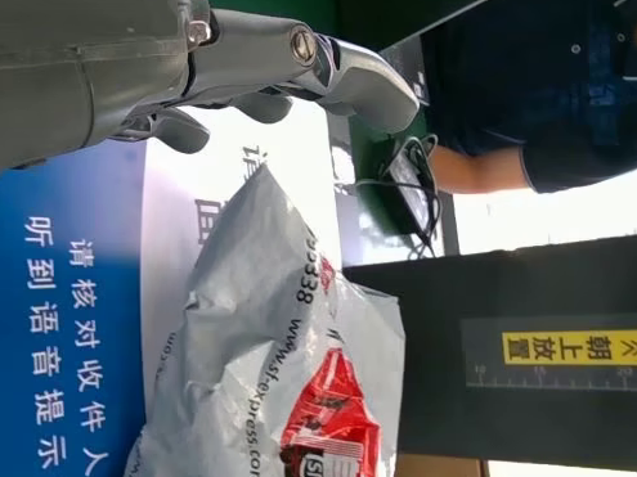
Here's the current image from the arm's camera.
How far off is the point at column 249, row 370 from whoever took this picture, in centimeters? 22.4 centimeters.
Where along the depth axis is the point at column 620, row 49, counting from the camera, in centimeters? 89.9 centimeters.
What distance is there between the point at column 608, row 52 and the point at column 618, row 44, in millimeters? 17 millimeters.
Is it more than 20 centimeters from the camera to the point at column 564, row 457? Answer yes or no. Yes.
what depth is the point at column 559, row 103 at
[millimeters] 963 millimeters.
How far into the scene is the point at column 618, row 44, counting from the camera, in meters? 0.900 meters.
